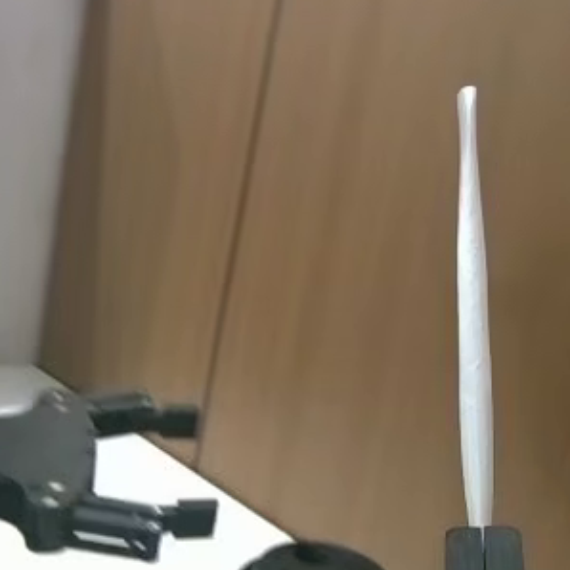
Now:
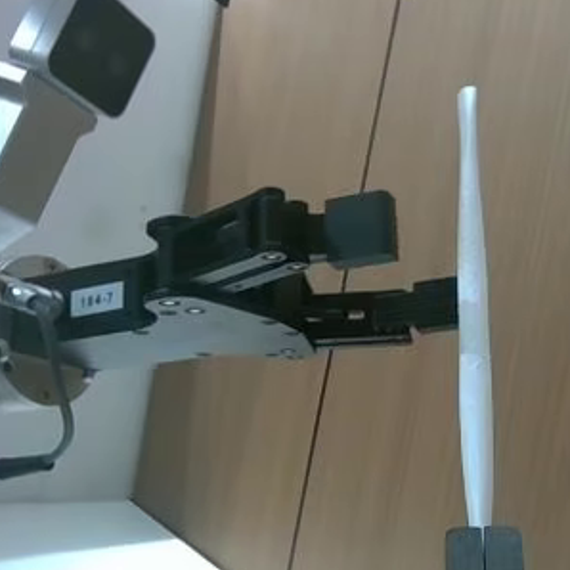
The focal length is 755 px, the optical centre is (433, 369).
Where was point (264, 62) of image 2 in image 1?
out of view
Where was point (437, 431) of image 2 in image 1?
[353, 273]
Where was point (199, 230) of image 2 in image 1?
moved
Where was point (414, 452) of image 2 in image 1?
[329, 296]
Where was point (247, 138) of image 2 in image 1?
out of view
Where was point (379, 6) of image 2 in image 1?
out of view
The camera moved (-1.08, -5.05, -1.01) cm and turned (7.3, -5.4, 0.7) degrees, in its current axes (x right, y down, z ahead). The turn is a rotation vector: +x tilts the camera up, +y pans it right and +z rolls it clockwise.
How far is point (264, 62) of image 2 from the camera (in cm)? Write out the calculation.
Match in image 1: out of view, so can't triangulate
Depth: about 83.9 cm
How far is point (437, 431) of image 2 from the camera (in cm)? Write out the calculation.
Match in image 1: (353, 273)
Lens distortion: small
Without the rotation = (353, 273) rotated by (-7.3, 5.4, -0.7) degrees = (424, 371)
Disparity in y = 371 - 431 = -60 px
Pixels from centre = 371 - 369 = 2 px
Depth = (focal length * move down - pixels from centre * move ahead) / disparity = (755 * (-5.05) - 2 * (-1.01)) / (-60) = (-3812.75 - (-2.02)) / (-60) = -3810.73 / (-60) = 63.5 cm
